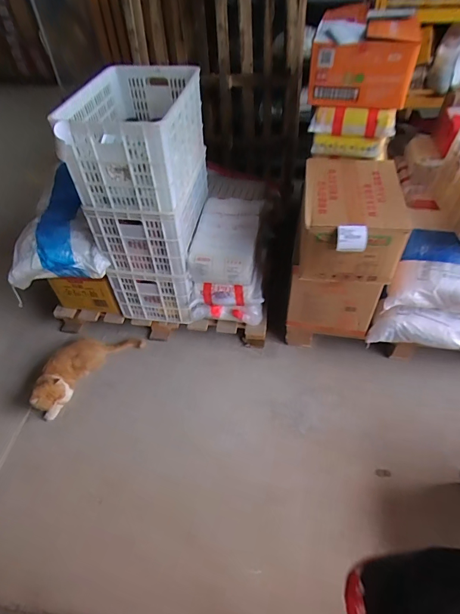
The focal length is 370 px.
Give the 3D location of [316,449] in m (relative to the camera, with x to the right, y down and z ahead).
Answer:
(0.315, 0.522, 1.344)

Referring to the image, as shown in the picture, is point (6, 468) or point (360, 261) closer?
point (360, 261)

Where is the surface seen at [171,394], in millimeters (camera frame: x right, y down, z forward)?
(-241, 362, 1525)

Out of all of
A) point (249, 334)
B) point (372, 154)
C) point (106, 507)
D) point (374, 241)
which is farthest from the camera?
point (249, 334)

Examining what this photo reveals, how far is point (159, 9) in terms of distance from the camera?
85.91 inches

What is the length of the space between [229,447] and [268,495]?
0.215 m

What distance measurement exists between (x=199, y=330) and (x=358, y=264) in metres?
0.730

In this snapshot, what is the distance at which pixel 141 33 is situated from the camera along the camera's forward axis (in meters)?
2.302

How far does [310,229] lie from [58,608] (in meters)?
1.301

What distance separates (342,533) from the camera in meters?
1.163

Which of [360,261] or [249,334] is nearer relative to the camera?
[360,261]

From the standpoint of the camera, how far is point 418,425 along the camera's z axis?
1.383 metres

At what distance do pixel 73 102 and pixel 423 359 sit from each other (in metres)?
1.618

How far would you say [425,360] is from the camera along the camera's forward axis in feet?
5.073

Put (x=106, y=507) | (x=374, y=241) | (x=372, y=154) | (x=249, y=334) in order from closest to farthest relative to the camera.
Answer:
(x=374, y=241)
(x=106, y=507)
(x=372, y=154)
(x=249, y=334)

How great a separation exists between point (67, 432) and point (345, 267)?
3.962ft

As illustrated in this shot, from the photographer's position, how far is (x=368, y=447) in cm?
132.5

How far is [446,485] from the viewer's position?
1222 mm

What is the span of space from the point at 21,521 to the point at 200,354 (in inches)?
33.98

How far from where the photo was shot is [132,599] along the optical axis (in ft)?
3.419

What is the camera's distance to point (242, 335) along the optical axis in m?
1.607

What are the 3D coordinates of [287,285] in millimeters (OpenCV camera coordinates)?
(305, -112, 1947)

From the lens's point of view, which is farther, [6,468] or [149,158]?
[6,468]
